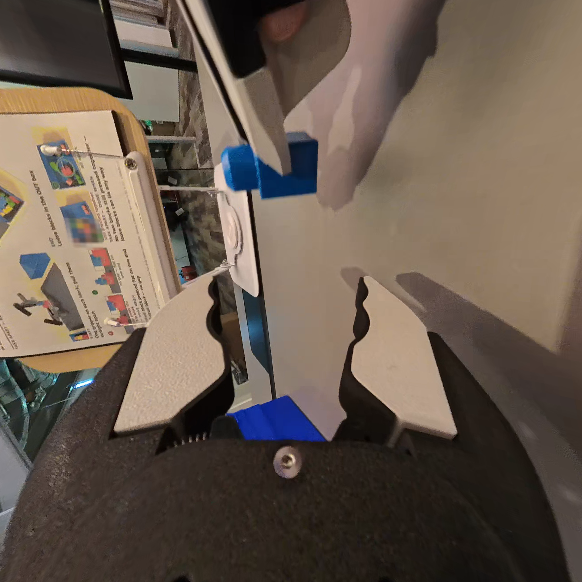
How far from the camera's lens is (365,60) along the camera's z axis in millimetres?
152

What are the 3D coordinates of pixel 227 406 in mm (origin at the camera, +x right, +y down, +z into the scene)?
(-20, 36, 76)

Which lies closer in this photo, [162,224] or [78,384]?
[162,224]

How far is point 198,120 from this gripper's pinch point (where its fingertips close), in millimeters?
3718

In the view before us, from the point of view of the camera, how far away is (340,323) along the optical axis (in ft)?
0.785

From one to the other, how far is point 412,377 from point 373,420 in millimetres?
17

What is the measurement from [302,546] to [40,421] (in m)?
5.133

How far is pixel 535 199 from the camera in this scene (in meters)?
0.101

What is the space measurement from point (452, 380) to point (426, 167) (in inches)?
4.63

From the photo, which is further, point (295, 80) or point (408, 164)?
point (408, 164)

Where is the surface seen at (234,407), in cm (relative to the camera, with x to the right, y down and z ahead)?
(-72.3, 149.1, 312.3)

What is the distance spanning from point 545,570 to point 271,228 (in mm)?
318

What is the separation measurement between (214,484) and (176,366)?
3.7 centimetres

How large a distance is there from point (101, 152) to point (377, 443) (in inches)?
14.58

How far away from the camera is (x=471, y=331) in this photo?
0.135 meters

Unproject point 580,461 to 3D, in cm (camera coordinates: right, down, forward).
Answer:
(12.9, 7.6, 10.8)

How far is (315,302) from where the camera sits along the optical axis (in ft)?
0.886

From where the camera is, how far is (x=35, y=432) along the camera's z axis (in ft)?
10.554

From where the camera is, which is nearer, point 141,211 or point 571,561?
point 571,561

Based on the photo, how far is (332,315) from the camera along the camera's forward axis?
0.247m

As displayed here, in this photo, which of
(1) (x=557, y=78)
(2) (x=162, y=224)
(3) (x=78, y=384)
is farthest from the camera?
(3) (x=78, y=384)

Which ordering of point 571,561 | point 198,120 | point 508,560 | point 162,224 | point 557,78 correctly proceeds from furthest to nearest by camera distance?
point 198,120, point 162,224, point 571,561, point 557,78, point 508,560

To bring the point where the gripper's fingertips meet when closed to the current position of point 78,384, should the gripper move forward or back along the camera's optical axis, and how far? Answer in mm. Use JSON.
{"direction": "forward", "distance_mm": 4335}

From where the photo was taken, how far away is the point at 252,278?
418 millimetres

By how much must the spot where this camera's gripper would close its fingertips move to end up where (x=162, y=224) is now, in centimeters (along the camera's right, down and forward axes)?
(-16.5, -7.8, 17.0)

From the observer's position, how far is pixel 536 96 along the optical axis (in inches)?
3.71

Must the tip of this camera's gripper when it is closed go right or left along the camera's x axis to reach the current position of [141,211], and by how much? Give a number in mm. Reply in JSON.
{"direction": "left", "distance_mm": 174}
